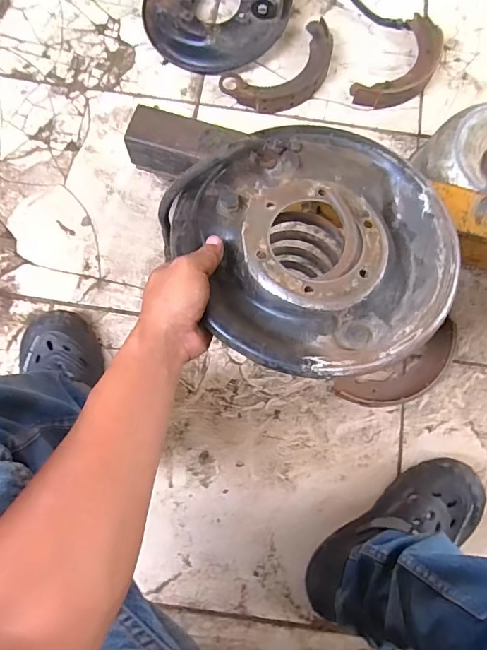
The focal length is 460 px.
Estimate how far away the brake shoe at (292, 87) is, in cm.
83.4
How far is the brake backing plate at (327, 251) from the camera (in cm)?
43.6
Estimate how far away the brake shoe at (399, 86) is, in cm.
83.8
